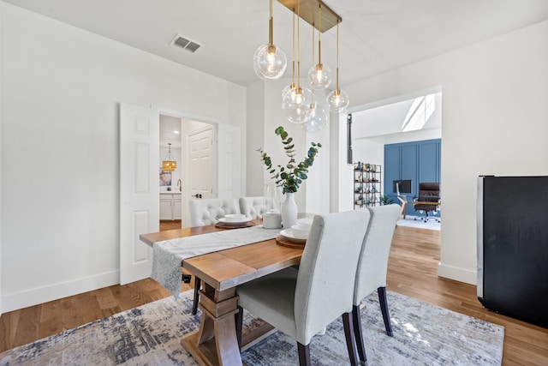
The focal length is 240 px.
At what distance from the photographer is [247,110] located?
4.04 m

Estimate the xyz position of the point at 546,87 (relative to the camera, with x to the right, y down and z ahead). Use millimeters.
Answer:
(2666, -929, 2340)

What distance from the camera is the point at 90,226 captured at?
2602mm

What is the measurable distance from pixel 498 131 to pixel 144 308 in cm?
402

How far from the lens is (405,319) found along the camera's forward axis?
2.01m

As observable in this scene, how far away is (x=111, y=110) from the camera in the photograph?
8.93 ft

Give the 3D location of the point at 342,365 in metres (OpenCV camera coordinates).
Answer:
(0.43, 1.14, 1.50)

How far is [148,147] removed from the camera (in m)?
2.94

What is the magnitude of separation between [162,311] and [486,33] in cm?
426

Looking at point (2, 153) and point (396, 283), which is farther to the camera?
point (396, 283)

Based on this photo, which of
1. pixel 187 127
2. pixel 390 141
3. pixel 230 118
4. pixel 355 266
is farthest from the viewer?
pixel 390 141

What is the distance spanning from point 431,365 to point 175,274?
1.66 meters

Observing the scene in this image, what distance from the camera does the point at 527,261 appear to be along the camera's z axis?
2014 millimetres

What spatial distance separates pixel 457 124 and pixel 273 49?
249 cm

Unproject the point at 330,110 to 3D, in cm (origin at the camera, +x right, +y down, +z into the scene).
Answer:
(58, -75, 245)

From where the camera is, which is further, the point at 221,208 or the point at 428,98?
the point at 428,98

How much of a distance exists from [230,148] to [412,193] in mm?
7036

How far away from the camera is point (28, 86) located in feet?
7.40

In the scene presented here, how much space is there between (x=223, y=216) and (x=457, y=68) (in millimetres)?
3208

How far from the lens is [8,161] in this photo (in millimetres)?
2156

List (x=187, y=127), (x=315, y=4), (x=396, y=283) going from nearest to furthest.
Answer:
(x=315, y=4)
(x=396, y=283)
(x=187, y=127)

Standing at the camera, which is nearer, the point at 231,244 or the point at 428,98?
the point at 231,244

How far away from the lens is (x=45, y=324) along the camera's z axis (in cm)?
195
